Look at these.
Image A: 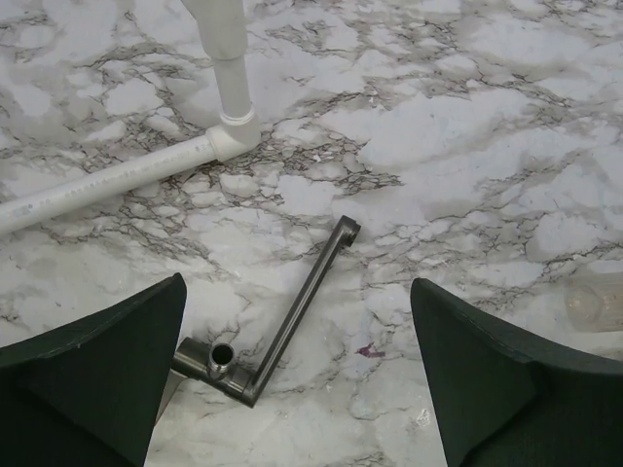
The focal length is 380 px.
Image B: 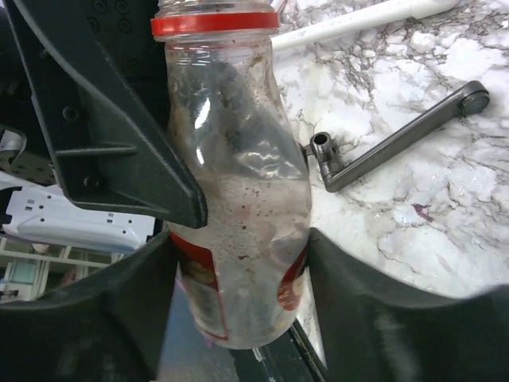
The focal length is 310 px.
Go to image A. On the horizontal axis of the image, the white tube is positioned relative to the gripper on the left.
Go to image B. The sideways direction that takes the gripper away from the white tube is left.
